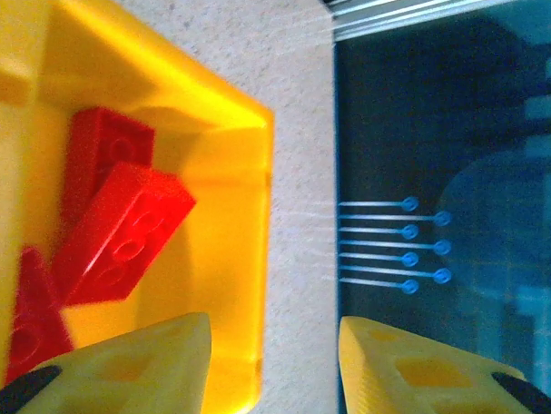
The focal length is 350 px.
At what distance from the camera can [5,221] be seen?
2.86 inches

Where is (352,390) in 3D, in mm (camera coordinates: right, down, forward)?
(18, 42, 81)

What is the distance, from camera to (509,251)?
0.41 meters

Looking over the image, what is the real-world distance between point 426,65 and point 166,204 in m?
0.42

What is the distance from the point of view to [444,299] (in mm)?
451

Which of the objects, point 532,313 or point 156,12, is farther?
point 532,313

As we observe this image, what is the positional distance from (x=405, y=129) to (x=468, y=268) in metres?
0.19

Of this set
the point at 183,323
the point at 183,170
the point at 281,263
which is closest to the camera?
the point at 183,323

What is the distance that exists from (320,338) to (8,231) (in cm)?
41.3

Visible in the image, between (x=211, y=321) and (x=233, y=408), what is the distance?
4.0cm

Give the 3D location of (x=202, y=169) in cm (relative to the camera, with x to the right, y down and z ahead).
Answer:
(-3.7, -1.9, 17.9)

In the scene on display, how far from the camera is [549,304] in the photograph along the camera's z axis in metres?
0.40

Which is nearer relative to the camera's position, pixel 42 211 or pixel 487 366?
pixel 487 366

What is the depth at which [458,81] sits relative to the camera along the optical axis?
1.407 ft

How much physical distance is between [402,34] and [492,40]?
0.341 feet

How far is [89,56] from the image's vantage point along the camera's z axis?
105mm

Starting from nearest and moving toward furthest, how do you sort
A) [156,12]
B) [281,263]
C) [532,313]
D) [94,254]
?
[94,254] → [156,12] → [281,263] → [532,313]

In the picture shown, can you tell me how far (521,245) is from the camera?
1.337 feet

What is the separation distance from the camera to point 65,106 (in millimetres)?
145

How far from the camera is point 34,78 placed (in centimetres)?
7.8

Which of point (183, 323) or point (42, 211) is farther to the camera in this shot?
point (42, 211)

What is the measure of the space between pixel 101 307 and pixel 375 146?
0.41 m

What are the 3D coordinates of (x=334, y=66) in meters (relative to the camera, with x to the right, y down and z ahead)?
(0.084, -0.201, 0.504)
